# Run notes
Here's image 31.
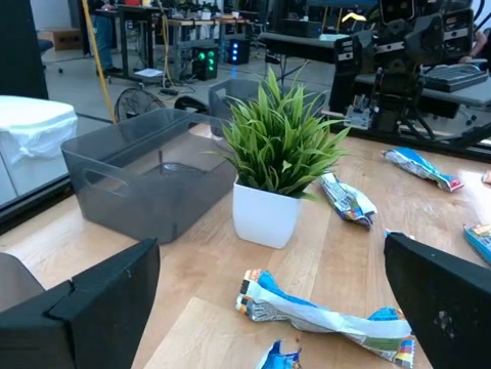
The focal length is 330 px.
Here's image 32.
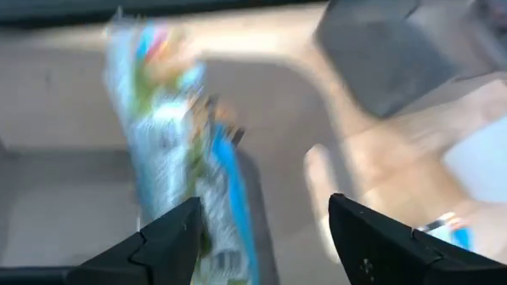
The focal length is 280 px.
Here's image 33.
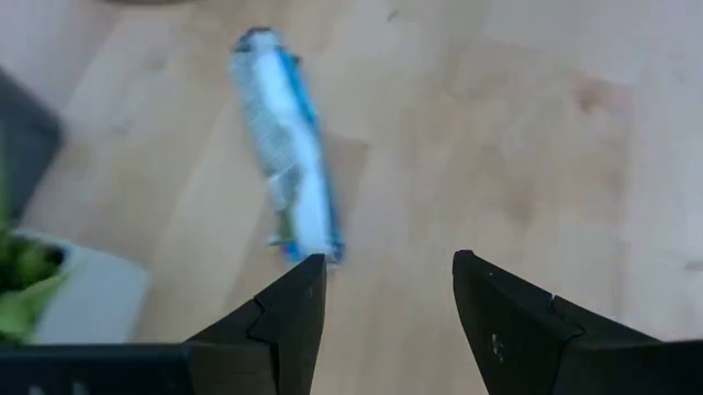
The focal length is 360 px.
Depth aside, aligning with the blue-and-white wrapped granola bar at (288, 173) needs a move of 4.3 cm left and 0.8 cm up.
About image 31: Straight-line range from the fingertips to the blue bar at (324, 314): 15.4 cm.
